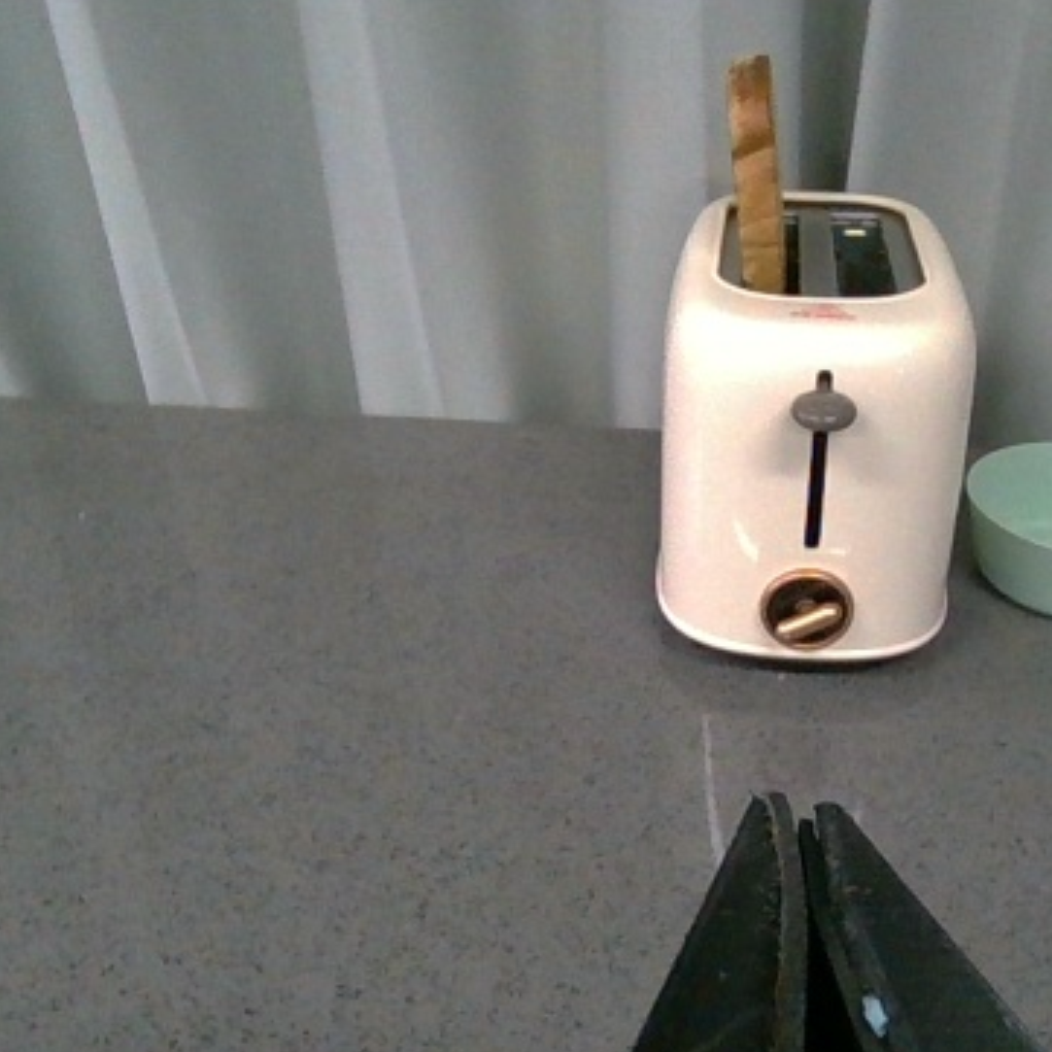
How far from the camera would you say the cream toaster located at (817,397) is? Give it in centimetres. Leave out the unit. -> 43.4
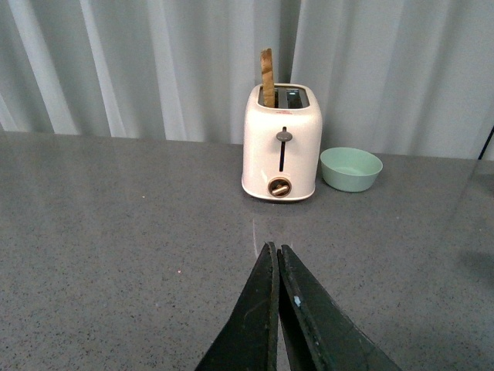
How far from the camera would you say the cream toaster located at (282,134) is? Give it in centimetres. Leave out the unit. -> 45.8
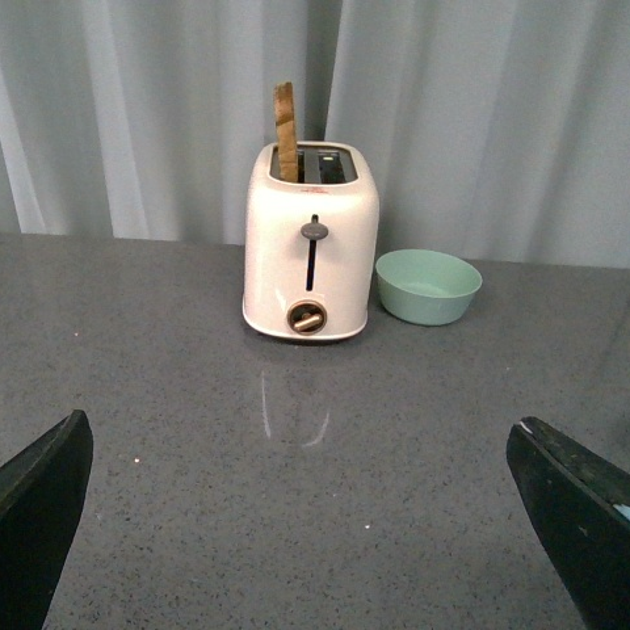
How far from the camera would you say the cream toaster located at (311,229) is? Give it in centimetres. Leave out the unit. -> 46.3
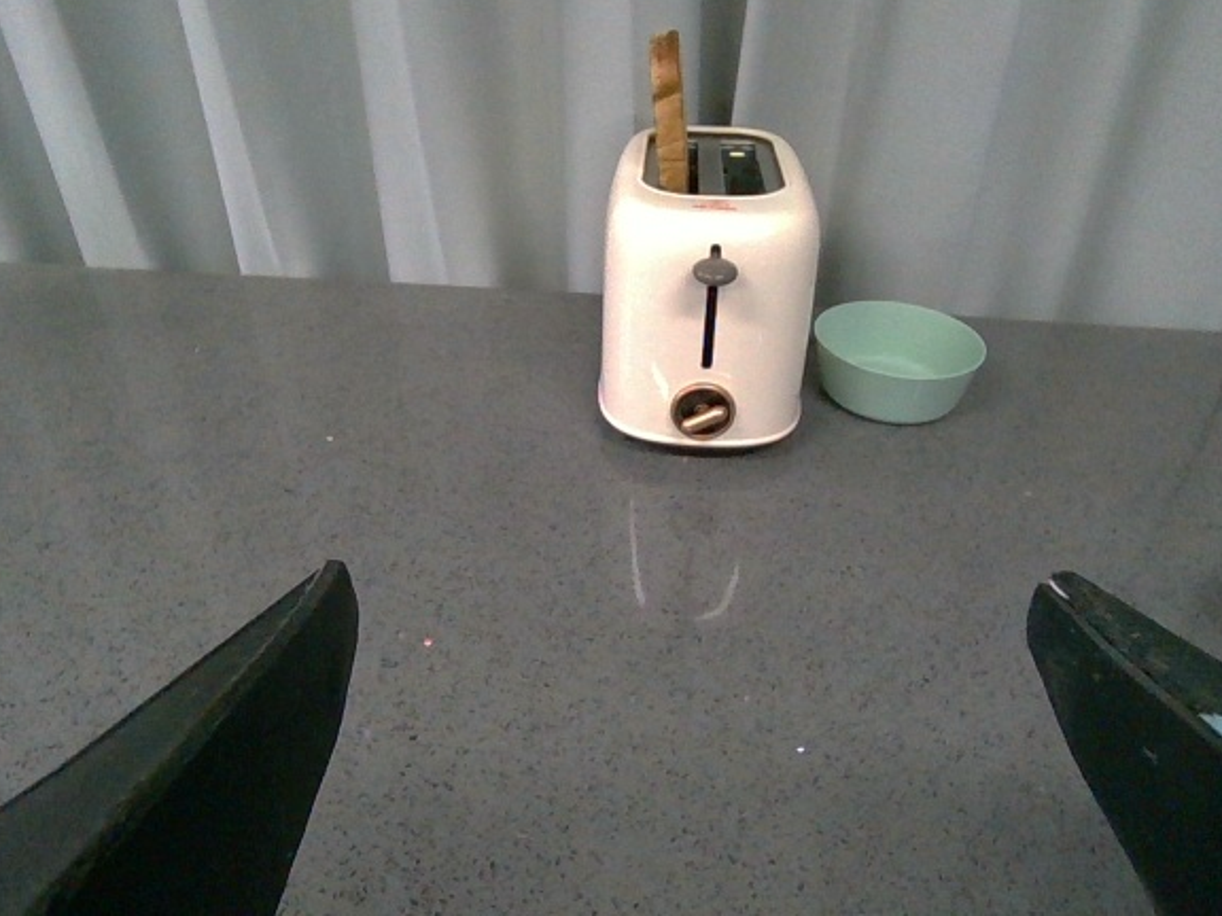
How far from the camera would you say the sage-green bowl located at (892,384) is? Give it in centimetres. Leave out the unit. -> 56.9
